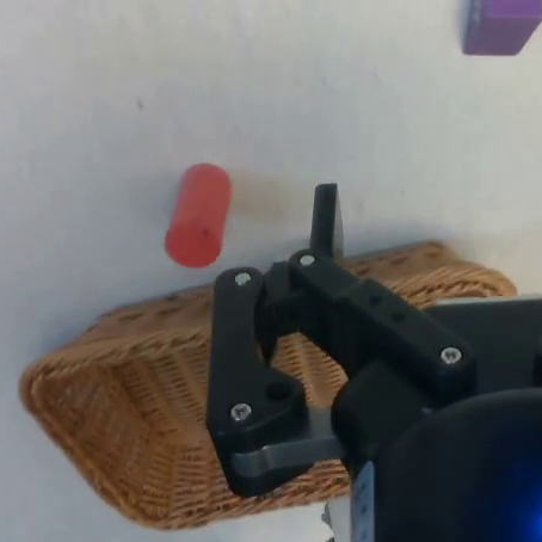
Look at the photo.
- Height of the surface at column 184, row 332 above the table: 65 millimetres
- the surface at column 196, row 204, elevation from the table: 43 millimetres
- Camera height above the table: 373 millimetres
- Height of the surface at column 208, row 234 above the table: 61 millimetres
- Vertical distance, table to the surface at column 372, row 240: 0 millimetres
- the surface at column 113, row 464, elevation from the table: 52 millimetres
